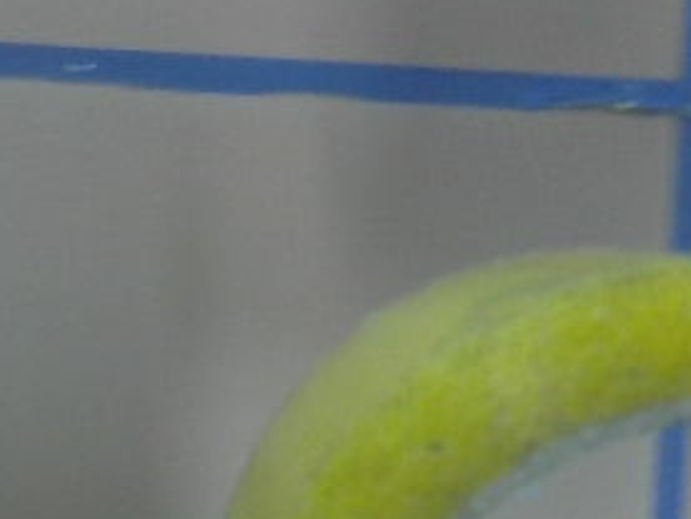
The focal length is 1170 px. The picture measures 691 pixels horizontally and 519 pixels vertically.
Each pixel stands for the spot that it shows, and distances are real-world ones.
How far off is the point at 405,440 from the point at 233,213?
19.3cm

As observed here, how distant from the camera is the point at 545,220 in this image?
0.330 m

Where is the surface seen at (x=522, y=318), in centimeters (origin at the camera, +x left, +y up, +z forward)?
(-1.8, -0.6, 12.5)

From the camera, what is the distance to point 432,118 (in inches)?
12.65

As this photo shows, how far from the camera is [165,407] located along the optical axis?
0.305 meters

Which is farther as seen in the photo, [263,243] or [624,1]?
[624,1]

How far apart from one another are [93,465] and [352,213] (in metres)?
0.096

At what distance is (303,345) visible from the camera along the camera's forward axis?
0.314 metres

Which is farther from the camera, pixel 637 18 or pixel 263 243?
pixel 637 18

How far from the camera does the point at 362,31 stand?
316mm

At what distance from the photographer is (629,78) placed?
0.334 meters

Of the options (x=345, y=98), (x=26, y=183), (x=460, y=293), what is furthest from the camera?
(x=345, y=98)

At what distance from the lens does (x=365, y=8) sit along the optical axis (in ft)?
1.037

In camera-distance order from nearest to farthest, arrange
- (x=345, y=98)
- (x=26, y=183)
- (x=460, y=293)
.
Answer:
(x=460, y=293) < (x=26, y=183) < (x=345, y=98)

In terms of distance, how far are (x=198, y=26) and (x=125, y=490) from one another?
0.123 m

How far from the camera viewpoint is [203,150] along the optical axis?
30.6 centimetres

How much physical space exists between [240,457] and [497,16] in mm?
136

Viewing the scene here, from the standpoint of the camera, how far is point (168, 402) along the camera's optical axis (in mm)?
305

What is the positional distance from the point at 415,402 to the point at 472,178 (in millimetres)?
207

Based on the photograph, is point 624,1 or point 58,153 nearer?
point 58,153

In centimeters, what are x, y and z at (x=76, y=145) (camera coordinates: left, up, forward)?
(6.9, 2.9, 29.8)

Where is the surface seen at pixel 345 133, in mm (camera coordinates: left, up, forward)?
(0, 33, 315)

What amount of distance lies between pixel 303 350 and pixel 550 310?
7.60 inches
